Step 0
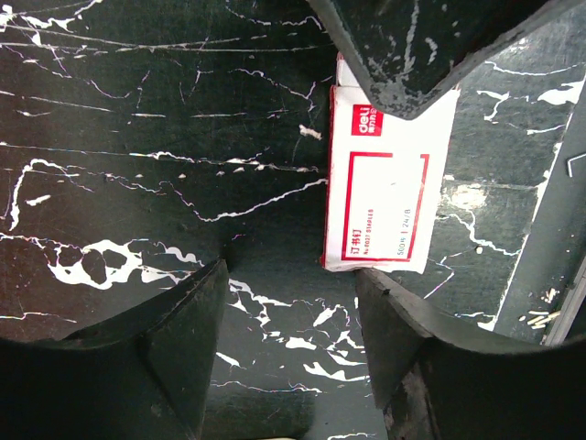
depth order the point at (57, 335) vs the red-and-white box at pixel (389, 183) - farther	the point at (57, 335)
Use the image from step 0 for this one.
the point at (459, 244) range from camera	145 millimetres
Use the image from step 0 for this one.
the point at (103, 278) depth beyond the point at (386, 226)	31 millimetres
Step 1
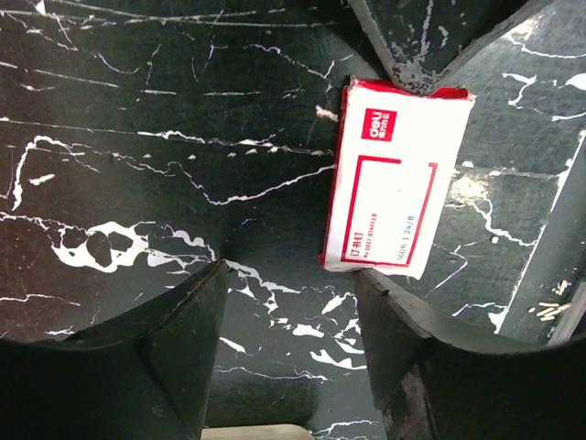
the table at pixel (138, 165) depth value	136 millimetres
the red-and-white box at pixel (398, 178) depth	122 millimetres
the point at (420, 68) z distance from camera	93 millimetres
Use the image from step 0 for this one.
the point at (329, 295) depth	158 millimetres
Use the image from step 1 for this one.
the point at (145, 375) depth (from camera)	70 millimetres
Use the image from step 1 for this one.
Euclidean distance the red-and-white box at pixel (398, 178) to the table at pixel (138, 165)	97 millimetres
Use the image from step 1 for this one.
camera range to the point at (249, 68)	119 millimetres
